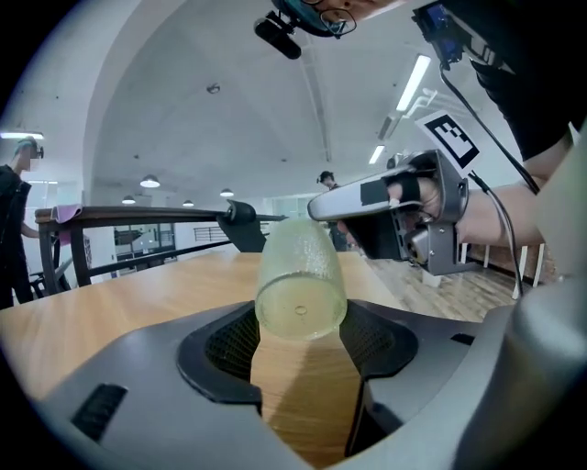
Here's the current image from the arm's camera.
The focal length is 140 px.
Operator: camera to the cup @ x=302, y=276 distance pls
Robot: 0.2 feet
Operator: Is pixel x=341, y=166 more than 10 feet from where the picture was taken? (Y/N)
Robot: Y
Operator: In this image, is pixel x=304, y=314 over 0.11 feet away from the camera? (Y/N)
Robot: Y
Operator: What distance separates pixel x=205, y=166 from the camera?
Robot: 13.9 feet
